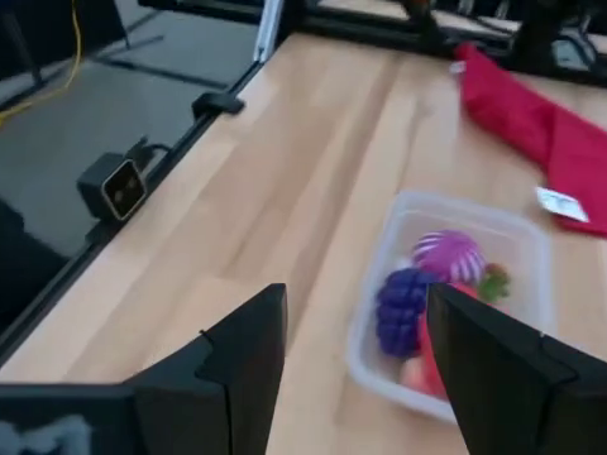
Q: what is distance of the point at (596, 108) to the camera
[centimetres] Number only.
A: 52.5
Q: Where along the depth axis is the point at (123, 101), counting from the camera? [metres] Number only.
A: 2.022
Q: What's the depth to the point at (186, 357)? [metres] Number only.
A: 0.066
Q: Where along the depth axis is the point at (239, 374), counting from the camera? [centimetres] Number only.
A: 6.4
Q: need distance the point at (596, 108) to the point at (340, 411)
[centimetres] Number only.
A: 52.6
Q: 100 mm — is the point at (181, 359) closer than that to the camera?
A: Yes.
